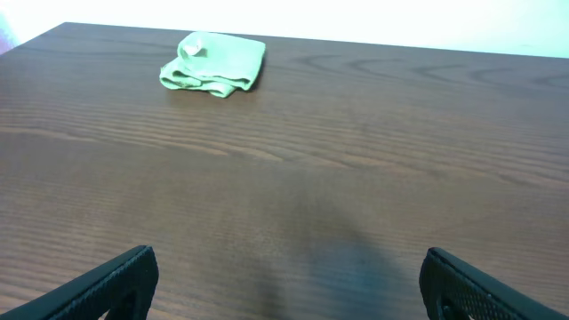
How far must the fingertips go to be at the lime-green cloth located at 216,65? No need to be exact.
Answer:
It measures 39 centimeters.
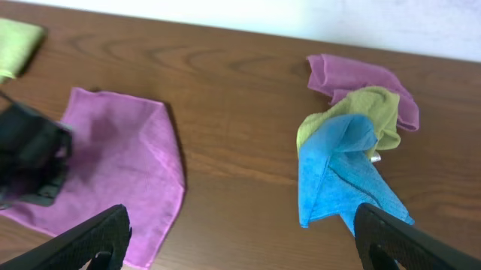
How far must the fingertips go to be at the lime-green cloth located at 371,101? No need to be exact.
Answer:
It measures 42 centimeters.
